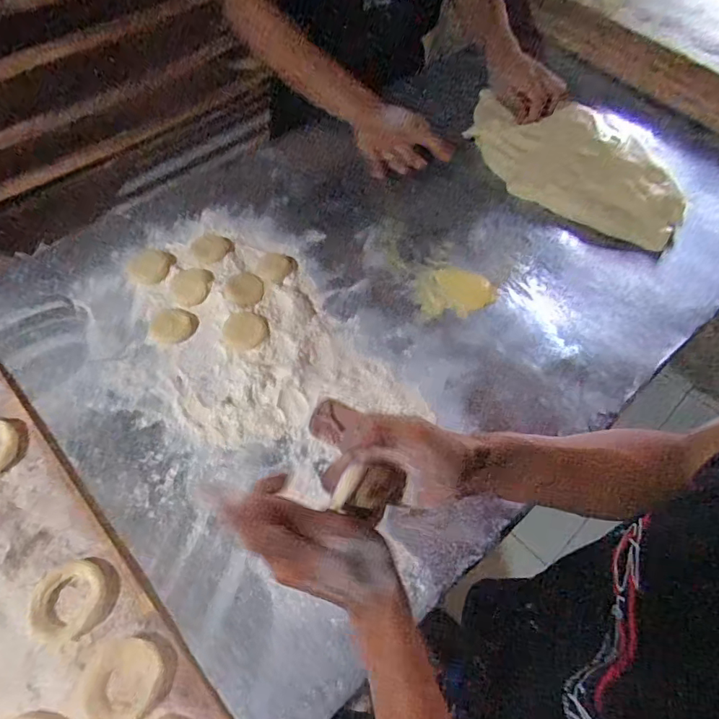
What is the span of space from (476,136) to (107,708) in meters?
0.842

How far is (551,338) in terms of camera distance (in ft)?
1.914

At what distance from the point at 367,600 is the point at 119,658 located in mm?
240

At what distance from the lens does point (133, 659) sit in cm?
40.3

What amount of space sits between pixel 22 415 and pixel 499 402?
515mm

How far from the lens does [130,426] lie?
0.531 m

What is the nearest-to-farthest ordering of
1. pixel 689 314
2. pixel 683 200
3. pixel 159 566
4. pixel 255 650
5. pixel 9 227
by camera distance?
pixel 255 650 < pixel 159 566 < pixel 689 314 < pixel 683 200 < pixel 9 227

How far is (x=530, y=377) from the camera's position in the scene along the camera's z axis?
552mm

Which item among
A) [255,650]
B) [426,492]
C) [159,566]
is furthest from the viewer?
[159,566]

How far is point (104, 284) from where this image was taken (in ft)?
2.074

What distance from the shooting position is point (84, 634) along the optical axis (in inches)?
16.37

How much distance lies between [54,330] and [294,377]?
29.3 centimetres

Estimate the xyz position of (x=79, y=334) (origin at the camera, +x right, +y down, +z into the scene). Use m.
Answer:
(-0.329, -0.027, 0.589)

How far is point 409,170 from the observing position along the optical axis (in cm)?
73.1

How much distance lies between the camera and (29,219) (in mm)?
1563

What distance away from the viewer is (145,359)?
0.576 meters

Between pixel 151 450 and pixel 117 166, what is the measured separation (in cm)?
149.0

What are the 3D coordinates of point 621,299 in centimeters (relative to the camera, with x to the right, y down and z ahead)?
(33.4, -7.4, 62.3)

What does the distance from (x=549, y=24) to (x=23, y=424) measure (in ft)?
3.140

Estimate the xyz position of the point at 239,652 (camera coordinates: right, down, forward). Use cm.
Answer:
(-10.4, 25.6, 41.2)

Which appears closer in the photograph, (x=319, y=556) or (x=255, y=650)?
(x=319, y=556)

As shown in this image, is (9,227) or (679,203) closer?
(679,203)

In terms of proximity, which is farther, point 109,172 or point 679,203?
point 109,172
